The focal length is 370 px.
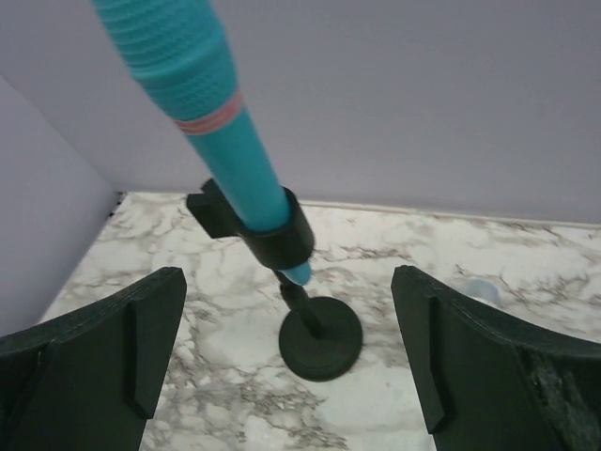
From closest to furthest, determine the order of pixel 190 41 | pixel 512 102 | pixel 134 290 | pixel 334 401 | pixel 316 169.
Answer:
pixel 134 290
pixel 190 41
pixel 512 102
pixel 334 401
pixel 316 169

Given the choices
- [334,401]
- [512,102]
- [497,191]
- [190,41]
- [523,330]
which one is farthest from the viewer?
[497,191]

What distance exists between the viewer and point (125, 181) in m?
0.762

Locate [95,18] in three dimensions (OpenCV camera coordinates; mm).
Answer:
(-257, -259, 451)

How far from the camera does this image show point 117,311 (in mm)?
97

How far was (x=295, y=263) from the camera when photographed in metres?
0.251

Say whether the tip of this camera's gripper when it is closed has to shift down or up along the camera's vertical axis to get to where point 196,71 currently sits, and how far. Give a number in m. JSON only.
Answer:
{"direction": "up", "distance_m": 0.084}

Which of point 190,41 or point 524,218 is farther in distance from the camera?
point 524,218

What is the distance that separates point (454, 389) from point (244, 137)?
0.471ft

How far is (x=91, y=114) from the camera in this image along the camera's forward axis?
24.13 inches

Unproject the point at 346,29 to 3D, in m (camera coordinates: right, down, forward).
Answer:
(0.045, -0.203, 0.376)

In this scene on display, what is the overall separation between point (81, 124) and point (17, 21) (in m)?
0.180

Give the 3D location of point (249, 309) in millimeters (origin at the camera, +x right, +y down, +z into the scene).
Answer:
(-78, 119, 534)

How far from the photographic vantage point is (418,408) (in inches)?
15.98

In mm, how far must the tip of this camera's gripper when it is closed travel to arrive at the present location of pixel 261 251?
96

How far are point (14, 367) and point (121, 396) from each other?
1.61 inches

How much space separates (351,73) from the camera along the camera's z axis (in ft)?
1.367

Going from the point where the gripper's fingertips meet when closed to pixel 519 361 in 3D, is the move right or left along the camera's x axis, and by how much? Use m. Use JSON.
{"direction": "right", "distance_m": 0.043}

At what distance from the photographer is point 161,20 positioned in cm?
13.5

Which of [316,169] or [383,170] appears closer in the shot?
[383,170]

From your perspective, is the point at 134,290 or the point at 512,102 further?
the point at 512,102

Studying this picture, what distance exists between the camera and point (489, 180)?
1.595 ft

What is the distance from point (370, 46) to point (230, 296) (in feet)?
1.260

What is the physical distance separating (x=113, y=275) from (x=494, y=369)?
0.681m

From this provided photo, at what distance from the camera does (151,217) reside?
70.5 cm

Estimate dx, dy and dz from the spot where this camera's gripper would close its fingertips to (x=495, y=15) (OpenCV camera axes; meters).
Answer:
(0.178, -0.210, 0.177)

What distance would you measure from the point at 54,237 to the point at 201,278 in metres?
0.324
